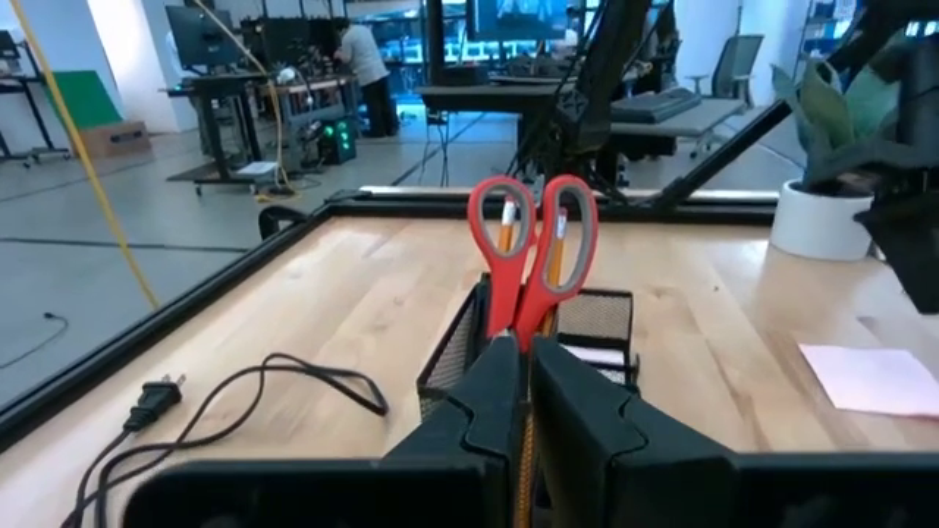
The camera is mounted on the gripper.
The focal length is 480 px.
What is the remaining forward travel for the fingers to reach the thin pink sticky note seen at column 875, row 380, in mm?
207 millimeters
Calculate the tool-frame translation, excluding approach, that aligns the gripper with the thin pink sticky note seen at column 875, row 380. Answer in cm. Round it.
29 centimeters right; 14 centimeters down
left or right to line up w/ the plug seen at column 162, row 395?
left
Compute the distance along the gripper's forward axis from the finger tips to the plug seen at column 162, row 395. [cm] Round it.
20 centimeters
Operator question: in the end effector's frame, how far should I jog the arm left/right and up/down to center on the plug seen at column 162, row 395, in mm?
242 millimeters left; 152 millimeters down
